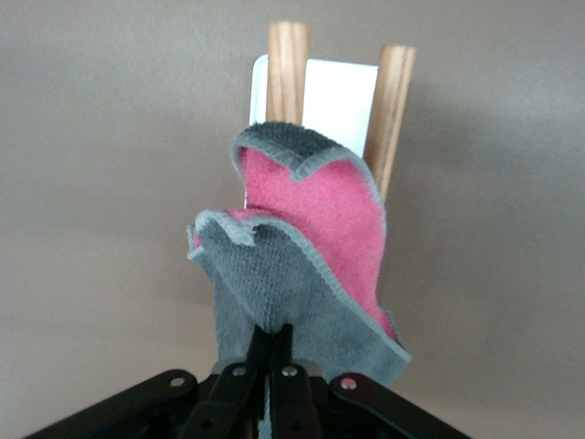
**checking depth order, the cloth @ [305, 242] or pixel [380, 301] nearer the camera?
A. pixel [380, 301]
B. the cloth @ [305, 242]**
B

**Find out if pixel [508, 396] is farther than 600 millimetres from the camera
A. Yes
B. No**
B

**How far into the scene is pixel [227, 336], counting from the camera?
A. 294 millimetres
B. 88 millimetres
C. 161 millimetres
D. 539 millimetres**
C

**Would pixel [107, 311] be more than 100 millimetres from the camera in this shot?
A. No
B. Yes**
B

